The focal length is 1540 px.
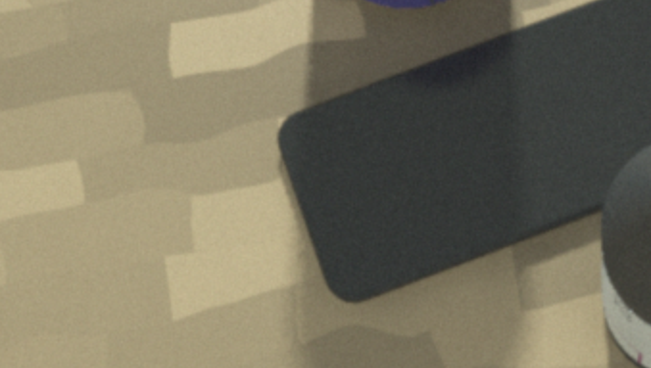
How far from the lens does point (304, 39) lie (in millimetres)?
586

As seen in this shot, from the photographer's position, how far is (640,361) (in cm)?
51.3

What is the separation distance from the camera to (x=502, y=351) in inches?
21.34

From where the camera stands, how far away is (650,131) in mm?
544

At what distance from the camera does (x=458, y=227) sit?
0.548 m

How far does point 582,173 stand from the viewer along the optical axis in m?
0.545
